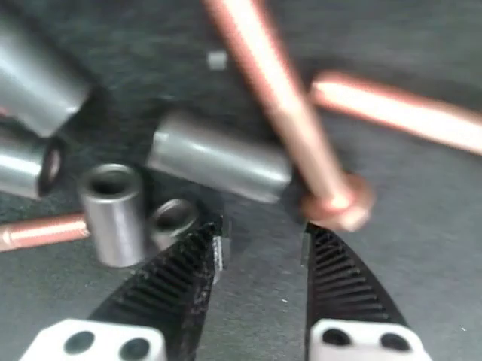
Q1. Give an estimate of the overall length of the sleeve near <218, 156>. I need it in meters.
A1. 0.038

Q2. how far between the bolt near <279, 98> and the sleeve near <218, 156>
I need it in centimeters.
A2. 2.1

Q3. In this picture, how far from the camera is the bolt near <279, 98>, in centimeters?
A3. 8.3

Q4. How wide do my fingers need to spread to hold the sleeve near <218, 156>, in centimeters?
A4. 1.7

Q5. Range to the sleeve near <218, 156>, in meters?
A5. 0.088

